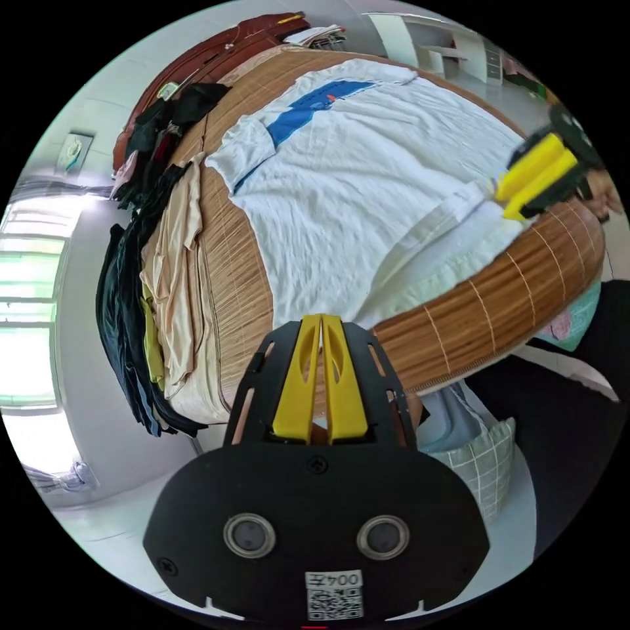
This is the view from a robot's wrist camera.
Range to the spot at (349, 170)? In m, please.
Maybe 0.236 meters.
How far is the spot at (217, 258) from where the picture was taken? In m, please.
Maybe 0.359 meters.
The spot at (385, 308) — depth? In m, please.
0.190 meters from the camera.
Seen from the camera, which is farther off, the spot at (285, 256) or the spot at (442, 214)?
The spot at (285, 256), it's more distant.
